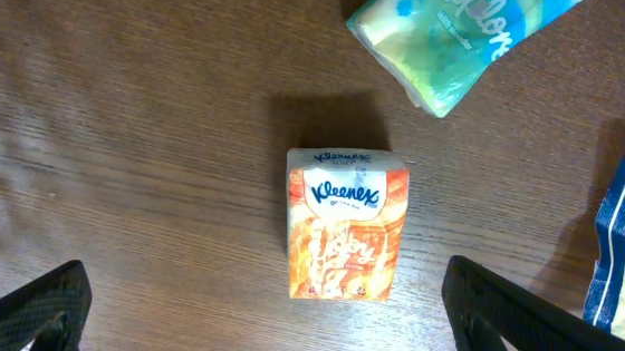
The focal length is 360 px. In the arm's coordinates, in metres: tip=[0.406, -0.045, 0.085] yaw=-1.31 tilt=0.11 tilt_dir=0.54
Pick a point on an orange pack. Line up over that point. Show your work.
Orange pack: at (348, 183)
Spot straight below the gripper: (273, 154)
Error right in the image ≈ 0.032 m
Error up in the image ≈ -0.001 m
Image right, in the arm's axes = (cos(yaw), sin(yaw)) = (cos(-1.31), sin(-1.31)) = (0.258, -0.966)
Image up, in the arm's axes = (-sin(yaw), cos(yaw)) = (0.966, 0.258)
Move = error right × image right + error up × image up = 0.032 × (0.258, -0.966) + (-0.001) × (0.966, 0.258) = (0.007, -0.031) m
Goal = tip + move = (0.406, -0.045) + (0.007, -0.031) = (0.413, -0.076) m
Length of the move = √(0.007² + (-0.031)²) = 0.032 m
Already lined up (within 0.02 m)? 0.032 ≥ 0.02, so no
